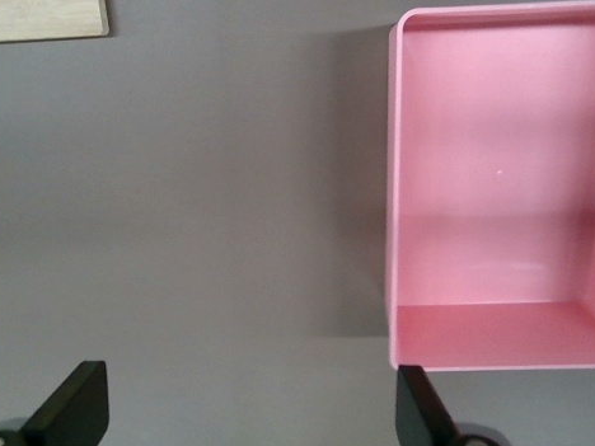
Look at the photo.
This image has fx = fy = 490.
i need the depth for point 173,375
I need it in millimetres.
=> approximately 601 millimetres
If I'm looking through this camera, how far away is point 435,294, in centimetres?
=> approximately 55.1 centimetres
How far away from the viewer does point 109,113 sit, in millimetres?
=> approximately 484 millimetres
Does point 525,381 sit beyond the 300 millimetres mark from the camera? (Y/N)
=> Y
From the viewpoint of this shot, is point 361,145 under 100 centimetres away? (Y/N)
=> Y
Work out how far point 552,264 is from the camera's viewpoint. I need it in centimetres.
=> approximately 53.4 centimetres
